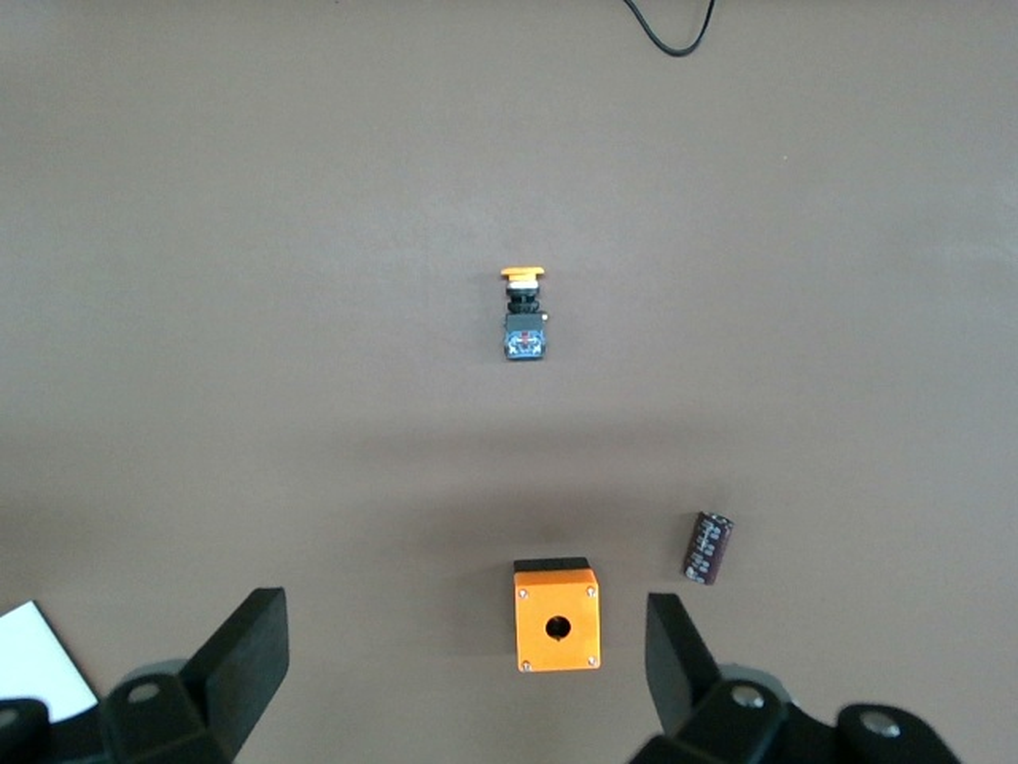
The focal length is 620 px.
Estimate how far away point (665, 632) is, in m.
0.129
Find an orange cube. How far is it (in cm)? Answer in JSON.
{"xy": [555, 616], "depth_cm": 52.9}
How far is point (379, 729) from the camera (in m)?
0.599
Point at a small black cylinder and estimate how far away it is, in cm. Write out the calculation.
Pixel: (710, 546)
Edges: (695, 581), (717, 515)
Size in pixels = √((717 - 695)² + (581 - 515)²) = 70 px
Real size ≈ 6.5 cm
Distance = focal length × real size / size in pixels = 620 × 6.5 / 70 = 57.6 cm
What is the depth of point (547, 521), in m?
0.584
